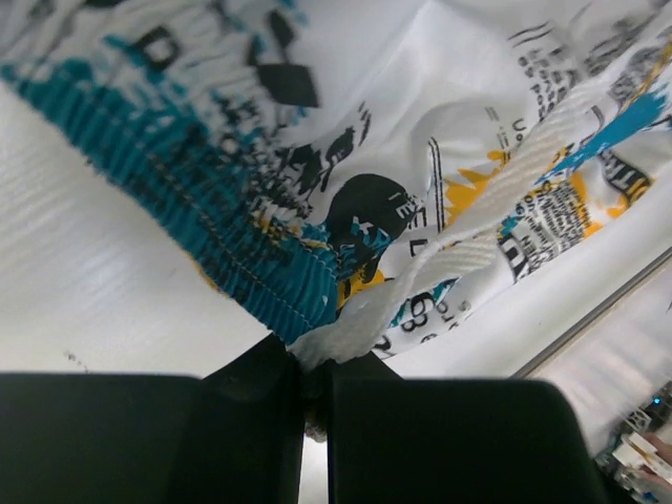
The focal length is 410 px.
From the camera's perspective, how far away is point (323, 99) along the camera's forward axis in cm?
13.8

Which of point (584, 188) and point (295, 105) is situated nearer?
point (295, 105)

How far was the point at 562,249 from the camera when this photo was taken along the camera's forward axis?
0.194 m

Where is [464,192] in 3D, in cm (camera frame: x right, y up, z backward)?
(5.0, 2.4, -15.9)

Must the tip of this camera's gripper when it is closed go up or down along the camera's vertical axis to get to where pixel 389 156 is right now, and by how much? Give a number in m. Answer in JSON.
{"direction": "up", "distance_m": 0.054}

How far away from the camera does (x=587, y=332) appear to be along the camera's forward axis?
0.396 m

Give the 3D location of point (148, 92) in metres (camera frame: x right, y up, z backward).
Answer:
(-0.052, 0.045, -0.114)

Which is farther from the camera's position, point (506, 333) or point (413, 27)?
point (506, 333)

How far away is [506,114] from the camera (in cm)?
15.7

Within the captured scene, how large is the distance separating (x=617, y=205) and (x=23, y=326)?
25.5cm

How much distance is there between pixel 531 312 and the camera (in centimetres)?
33.1

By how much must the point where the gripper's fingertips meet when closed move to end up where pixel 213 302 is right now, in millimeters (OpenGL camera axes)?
(-46, -3, -27)

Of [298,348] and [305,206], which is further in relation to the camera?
[305,206]

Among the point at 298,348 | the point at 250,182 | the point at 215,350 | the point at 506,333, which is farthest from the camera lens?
the point at 506,333

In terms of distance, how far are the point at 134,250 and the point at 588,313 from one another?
40.5 centimetres

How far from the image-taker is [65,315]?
0.487 feet

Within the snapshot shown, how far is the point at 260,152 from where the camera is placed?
0.438ft

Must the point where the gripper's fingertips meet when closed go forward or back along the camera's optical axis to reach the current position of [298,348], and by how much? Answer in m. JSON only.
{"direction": "back", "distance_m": 0.054}

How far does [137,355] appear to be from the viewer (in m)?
0.173

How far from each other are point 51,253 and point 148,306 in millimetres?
40

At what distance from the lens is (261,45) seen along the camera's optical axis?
12.3 centimetres

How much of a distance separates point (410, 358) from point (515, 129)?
17.0cm

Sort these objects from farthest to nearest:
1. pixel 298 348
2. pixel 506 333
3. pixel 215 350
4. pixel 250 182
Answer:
pixel 506 333 → pixel 215 350 → pixel 250 182 → pixel 298 348

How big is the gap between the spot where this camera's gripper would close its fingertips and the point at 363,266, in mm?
21

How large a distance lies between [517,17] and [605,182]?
0.303ft

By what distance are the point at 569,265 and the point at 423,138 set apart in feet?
0.737

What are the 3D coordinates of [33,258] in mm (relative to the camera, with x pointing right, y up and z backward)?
(-99, -1, -133)
